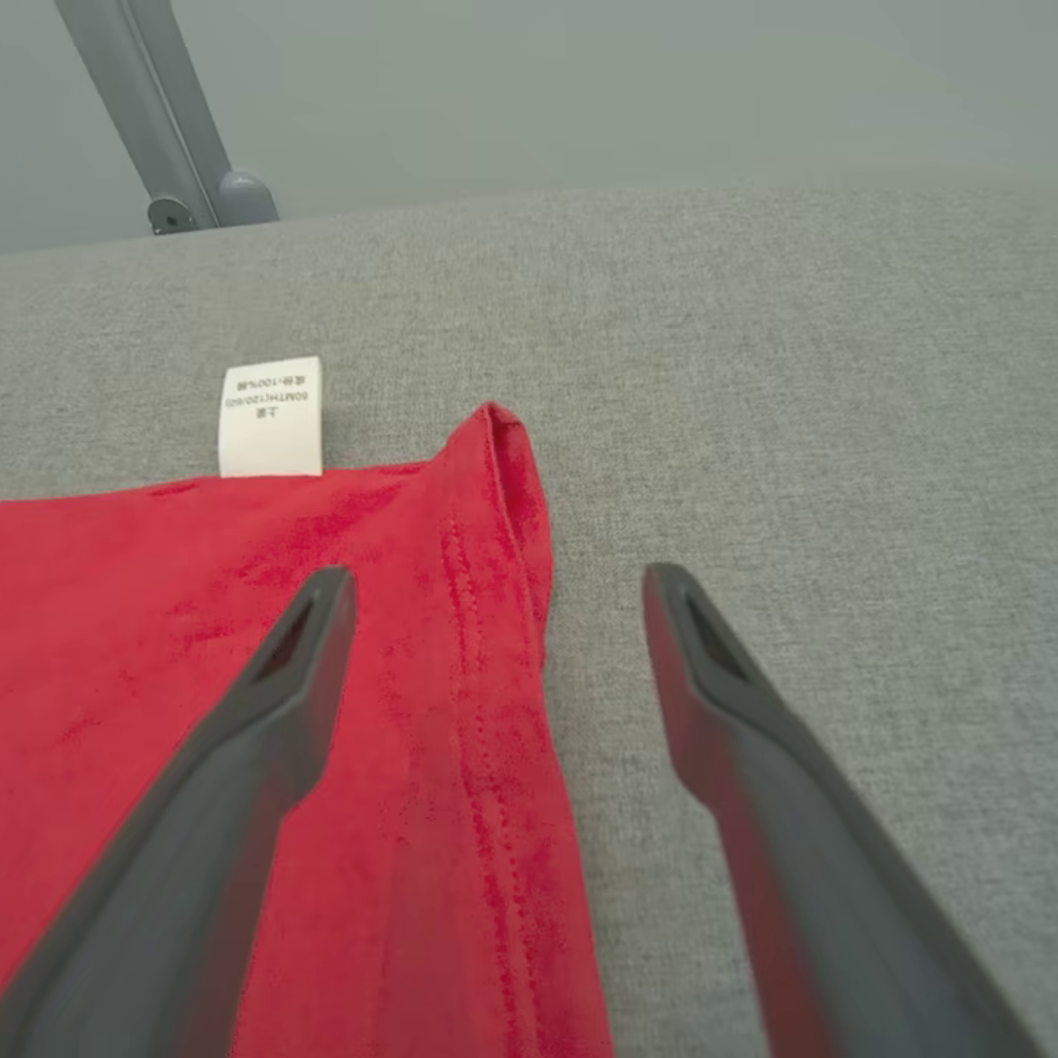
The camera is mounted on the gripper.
The estimated width of the white care label is 2.6 centimeters.
Comparing how far the red hem and the white care label are from the camera, the nearer is the red hem.
